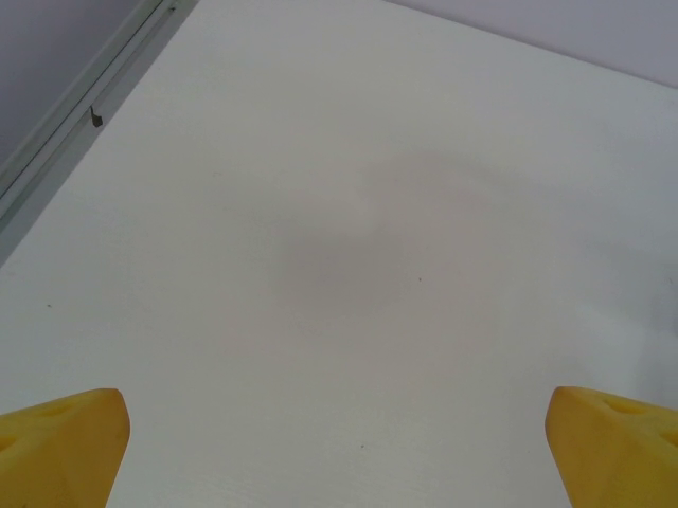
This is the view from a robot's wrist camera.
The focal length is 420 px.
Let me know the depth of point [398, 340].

About 30.4cm from the camera.

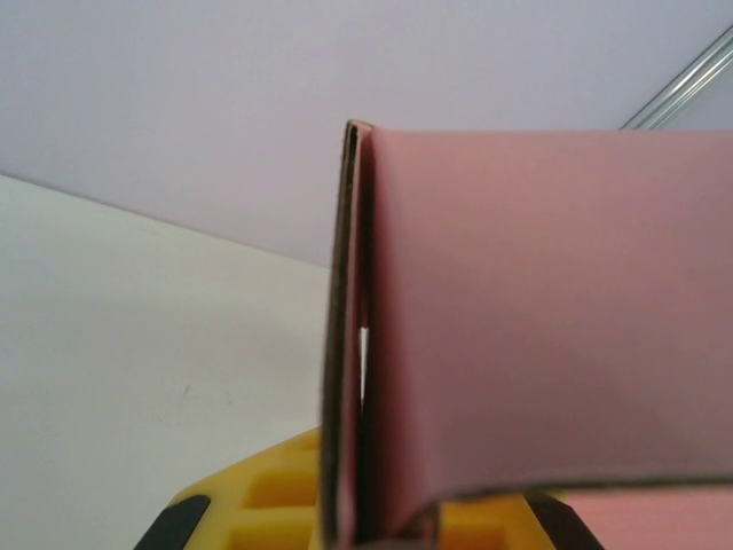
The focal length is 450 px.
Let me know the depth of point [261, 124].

About 46.7cm from the camera.

